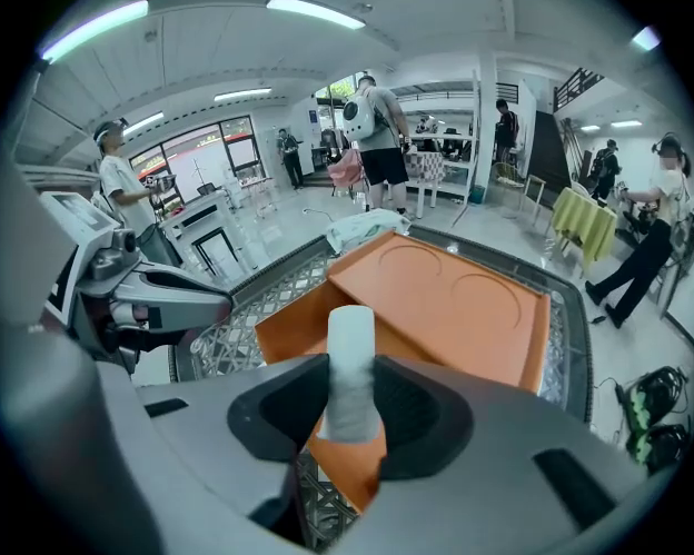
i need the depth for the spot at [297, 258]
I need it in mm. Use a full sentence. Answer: The range from the camera to the spot at [297, 258] is 392 millimetres.
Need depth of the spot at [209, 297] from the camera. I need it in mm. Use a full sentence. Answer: From where the picture was taken, the spot at [209, 297] is about 122 millimetres away.
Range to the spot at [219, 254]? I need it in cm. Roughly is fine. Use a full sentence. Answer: The estimated depth of the spot at [219, 254] from the camera is 211 centimetres.
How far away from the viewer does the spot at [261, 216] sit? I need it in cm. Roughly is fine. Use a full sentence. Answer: The spot at [261, 216] is at a depth of 299 centimetres.
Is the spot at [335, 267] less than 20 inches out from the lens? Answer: Yep
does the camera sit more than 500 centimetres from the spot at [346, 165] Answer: Nope
